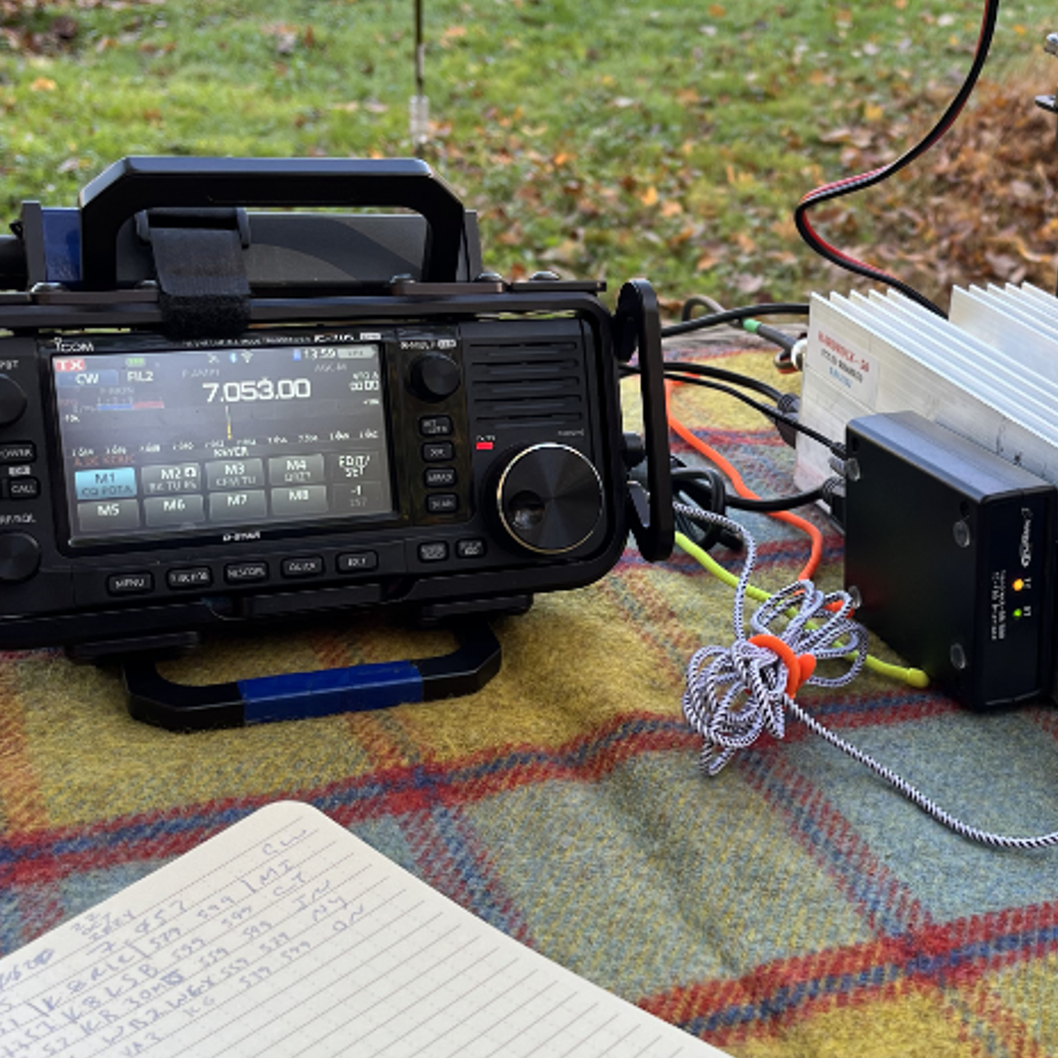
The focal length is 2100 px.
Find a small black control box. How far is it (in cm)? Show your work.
Location: (951, 557)
Edges: (883, 416), (1020, 701)
Apparent span = √((1020 − 883)² + (701 − 416)²) = 316 px
True span ≈ 9.4 cm
Distance from the camera = focal length × true span / apparent span = 2100 × 9.4 / 316 = 62.5 cm
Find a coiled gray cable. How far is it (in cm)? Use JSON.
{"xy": [833, 637], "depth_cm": 64.7}
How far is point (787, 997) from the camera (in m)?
0.51
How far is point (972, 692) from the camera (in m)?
0.62
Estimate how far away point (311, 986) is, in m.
0.48
